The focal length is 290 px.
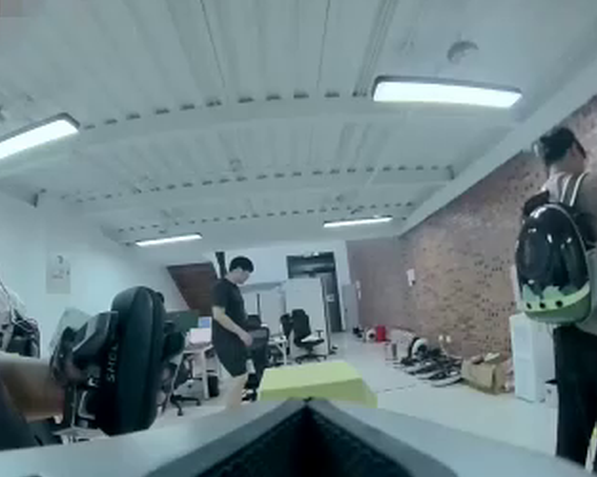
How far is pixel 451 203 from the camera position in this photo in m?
4.013

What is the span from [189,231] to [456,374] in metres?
5.027

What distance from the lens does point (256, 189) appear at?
388.2 cm

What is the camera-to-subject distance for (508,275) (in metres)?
2.842

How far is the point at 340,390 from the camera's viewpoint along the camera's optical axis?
5.061 feet

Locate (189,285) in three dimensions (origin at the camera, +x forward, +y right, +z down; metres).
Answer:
(6.521, -2.579, 1.085)

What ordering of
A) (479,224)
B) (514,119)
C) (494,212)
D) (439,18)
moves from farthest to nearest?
(479,224), (494,212), (514,119), (439,18)

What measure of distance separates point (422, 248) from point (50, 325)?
5.918 meters

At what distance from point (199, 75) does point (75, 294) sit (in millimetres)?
3544

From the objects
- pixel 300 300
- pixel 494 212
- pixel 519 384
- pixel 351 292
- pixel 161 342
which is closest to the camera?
pixel 161 342

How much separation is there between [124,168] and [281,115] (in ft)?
6.901

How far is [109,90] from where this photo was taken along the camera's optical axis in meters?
1.977

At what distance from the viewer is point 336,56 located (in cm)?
199.0

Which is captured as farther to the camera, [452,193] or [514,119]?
[452,193]

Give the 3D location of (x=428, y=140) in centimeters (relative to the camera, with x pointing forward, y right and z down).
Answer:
(325.0, 156.6, -121.2)

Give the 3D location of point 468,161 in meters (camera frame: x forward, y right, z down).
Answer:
(3.504, 2.280, -1.071)

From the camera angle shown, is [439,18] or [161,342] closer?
[161,342]

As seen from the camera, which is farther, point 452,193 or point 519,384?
point 452,193

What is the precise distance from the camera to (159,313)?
0.294 metres

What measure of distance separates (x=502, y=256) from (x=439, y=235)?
4.889 ft

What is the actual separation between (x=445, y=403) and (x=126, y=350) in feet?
10.783

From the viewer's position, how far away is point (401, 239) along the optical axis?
6.009m

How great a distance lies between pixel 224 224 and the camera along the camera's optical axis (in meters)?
5.594
